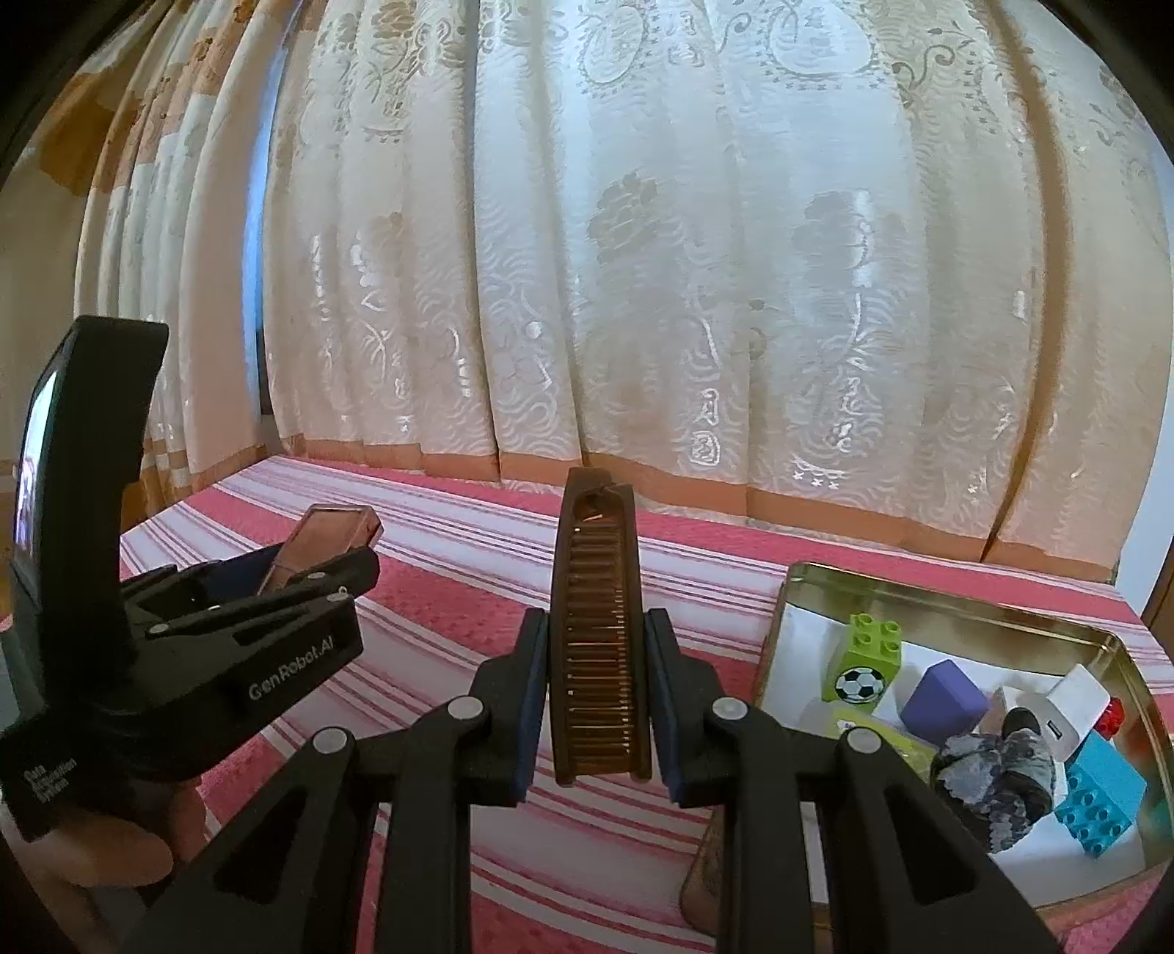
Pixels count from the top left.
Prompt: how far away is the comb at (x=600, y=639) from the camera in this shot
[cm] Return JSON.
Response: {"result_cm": 11.2}

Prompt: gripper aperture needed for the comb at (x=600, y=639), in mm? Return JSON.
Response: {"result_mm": 25}

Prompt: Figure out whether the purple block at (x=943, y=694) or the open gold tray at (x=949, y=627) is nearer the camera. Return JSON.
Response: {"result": "purple block"}

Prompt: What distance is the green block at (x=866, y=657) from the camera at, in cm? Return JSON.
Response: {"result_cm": 17.9}

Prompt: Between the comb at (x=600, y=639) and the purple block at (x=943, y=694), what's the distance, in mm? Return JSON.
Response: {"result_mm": 180}

